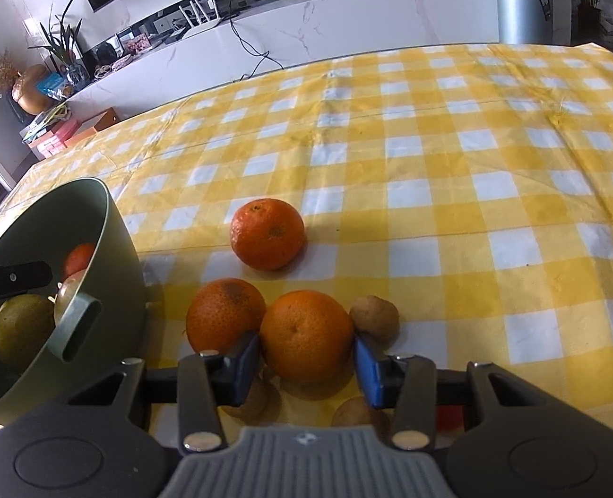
How far is the point at [491, 304] from where the picture was taken (m)? Round it. Return JSON.
Answer: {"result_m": 0.17}
Can you tell how far the point at [280, 495] is from the camera (m)? Round it. Return JSON.
Answer: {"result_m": 0.04}
Tell me: the point at [285, 7] or the point at [483, 67], which is nearer the camera? Return JSON.
Answer: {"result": "point at [483, 67]"}
What's the depth of the point at [362, 100] in this frame (m)? Round it. Return JSON.
Answer: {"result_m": 0.34}
In this picture, how far from the camera is the point at [56, 255] (m)? Round it. Return JSON.
Answer: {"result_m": 0.26}
How far is the point at [271, 230] from where the picture was taken (m)? Round it. Return JSON.
Answer: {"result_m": 0.21}
